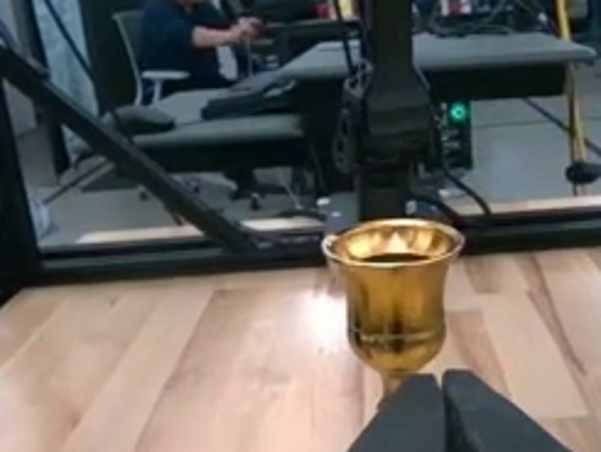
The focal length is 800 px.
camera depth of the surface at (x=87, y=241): 34.2 inches
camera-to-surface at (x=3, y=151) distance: 29.9 inches
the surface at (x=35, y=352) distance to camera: 25.1 inches
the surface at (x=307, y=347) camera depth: 23.2 inches
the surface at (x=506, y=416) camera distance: 3.4 inches
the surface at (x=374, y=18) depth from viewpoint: 26.5 inches
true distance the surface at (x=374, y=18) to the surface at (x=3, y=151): 14.1 inches
